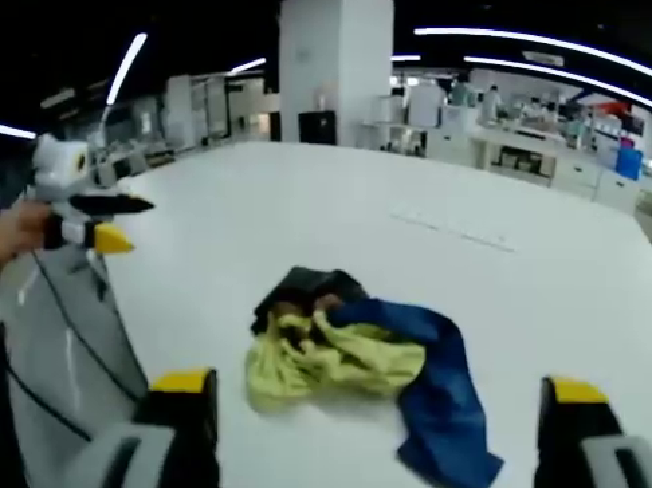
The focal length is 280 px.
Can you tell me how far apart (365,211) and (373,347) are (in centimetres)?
44.7

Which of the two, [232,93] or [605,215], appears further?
[232,93]

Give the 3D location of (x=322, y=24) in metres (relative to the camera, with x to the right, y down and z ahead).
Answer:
(-0.157, -2.463, 2.498)

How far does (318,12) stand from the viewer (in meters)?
2.458

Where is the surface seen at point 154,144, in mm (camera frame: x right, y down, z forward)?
(-3307, -1829, 4404)

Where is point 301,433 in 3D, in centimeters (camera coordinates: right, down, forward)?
(-3.1, 18.0, 22.6)

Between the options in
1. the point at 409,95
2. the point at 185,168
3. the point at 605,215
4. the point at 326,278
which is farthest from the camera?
the point at 409,95

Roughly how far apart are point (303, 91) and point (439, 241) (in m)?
3.073

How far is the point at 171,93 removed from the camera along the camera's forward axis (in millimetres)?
4250

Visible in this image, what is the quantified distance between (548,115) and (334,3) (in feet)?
13.081

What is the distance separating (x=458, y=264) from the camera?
0.439m

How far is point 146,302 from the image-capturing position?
41.9 cm

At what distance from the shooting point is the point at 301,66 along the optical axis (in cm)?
287.1

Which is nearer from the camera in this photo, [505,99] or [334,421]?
[334,421]

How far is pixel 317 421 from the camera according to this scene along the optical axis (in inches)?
9.30

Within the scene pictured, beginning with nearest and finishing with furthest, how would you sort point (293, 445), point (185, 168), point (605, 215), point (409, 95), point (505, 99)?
point (293, 445), point (605, 215), point (185, 168), point (409, 95), point (505, 99)

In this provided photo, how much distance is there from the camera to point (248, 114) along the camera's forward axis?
16.536 feet

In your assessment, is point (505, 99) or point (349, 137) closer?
point (349, 137)

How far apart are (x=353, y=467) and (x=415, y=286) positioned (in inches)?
10.71

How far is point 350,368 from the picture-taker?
24.4 centimetres

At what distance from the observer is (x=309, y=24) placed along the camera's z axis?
2600mm

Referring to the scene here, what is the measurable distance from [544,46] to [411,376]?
21.117 feet

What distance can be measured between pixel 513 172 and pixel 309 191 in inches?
155.45
